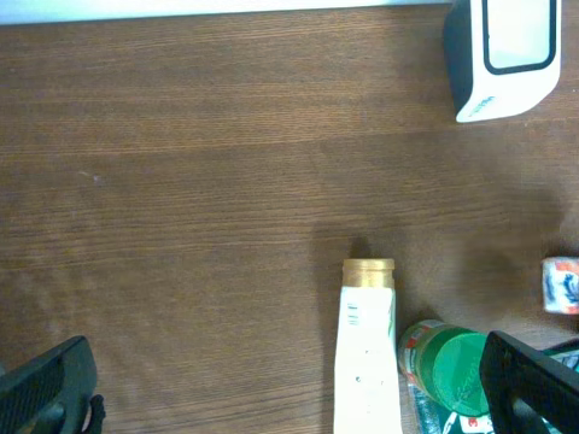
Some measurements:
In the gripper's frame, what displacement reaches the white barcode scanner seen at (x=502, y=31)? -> Go 194 millimeters to the right, 69 millimeters up and 326 millimeters forward.
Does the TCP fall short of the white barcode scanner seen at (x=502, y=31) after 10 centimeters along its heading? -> yes
